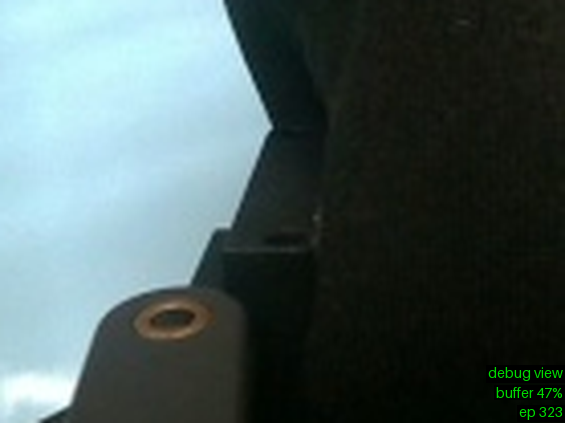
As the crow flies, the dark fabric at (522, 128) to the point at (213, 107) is 186 millimetres.
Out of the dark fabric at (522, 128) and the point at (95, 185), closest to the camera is the dark fabric at (522, 128).
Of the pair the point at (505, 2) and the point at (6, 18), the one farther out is the point at (6, 18).
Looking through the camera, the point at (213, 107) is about 248 millimetres away.
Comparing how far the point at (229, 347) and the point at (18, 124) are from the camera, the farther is the point at (18, 124).
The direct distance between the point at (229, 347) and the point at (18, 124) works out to 195 millimetres.
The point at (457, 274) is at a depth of 68 millimetres.
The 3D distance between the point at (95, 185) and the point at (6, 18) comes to 60 millimetres.
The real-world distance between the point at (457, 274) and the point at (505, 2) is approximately 22 millimetres.
